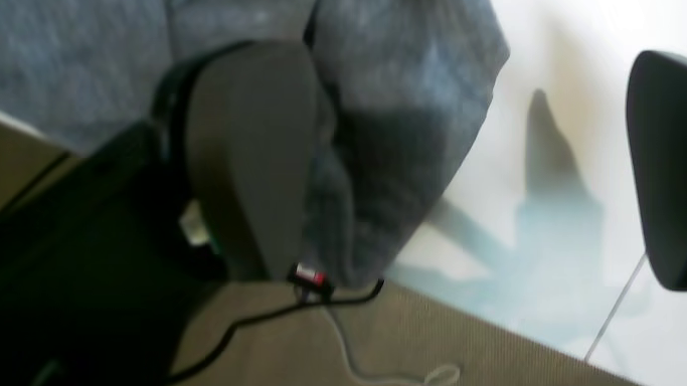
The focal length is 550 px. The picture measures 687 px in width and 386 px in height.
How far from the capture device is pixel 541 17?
0.556 feet

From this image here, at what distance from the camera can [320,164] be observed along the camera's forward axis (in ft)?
0.647

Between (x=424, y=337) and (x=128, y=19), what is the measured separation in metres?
0.957

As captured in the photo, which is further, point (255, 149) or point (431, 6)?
point (431, 6)

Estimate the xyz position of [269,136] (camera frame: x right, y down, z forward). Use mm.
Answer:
(-11, -10, 94)

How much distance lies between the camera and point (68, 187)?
80mm

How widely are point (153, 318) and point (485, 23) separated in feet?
0.432

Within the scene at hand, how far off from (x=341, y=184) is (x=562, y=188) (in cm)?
7.9

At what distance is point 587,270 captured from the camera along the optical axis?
197mm

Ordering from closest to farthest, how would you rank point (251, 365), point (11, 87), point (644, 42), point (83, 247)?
point (83, 247) → point (644, 42) → point (11, 87) → point (251, 365)

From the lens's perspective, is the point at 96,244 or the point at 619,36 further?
the point at 619,36

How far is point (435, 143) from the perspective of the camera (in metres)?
0.189

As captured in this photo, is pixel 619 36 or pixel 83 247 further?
pixel 619 36

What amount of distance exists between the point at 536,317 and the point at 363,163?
0.295 ft

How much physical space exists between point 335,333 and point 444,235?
0.938 m

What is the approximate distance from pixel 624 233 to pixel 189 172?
163 mm

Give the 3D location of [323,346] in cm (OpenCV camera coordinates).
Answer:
(-2.9, 29.1, 112.7)

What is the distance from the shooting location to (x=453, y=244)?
207 mm

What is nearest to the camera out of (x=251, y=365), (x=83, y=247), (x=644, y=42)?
(x=83, y=247)

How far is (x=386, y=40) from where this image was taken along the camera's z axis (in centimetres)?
18.1

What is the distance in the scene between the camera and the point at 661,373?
205mm

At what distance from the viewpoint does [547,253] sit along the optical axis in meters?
0.198

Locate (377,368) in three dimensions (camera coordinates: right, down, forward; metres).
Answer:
(0.074, 0.337, 1.118)
